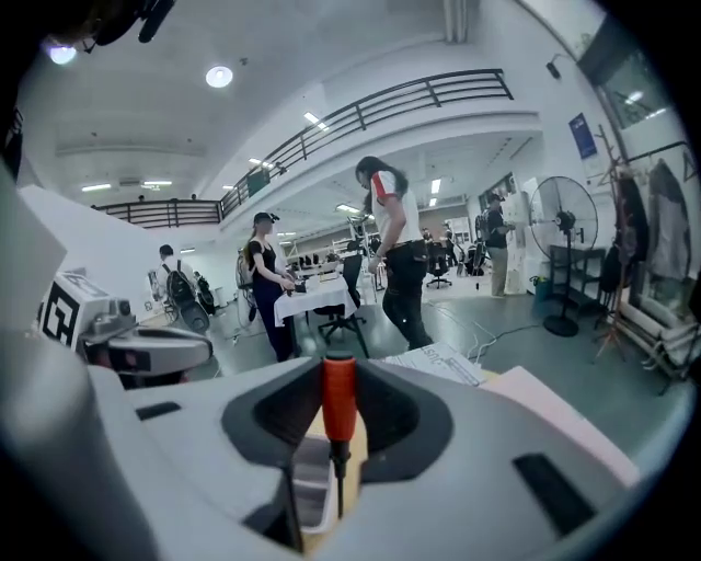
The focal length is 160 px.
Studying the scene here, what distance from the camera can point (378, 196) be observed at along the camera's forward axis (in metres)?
0.793

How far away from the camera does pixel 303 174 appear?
2.712 m

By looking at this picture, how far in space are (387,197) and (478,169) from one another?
441.1 cm

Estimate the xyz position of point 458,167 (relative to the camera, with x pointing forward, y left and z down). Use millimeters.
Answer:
(2888, -2672, -2595)

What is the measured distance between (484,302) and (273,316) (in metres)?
2.898

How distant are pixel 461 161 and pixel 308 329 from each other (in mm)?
4530

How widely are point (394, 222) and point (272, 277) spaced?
1.214 meters

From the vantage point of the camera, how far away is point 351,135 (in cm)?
232.1

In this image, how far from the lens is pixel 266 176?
3382mm

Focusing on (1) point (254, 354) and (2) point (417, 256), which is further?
(1) point (254, 354)

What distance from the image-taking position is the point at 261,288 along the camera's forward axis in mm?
1592

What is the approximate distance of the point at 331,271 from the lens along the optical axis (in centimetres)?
208.3

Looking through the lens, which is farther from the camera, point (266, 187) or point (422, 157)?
point (266, 187)

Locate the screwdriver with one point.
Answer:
[338,401]

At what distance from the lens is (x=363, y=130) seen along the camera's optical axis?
219.1 centimetres

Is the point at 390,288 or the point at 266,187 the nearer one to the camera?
the point at 390,288

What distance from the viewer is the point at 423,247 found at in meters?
0.863

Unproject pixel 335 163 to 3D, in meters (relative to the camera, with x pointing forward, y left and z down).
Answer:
(2.402, 0.099, -1.923)
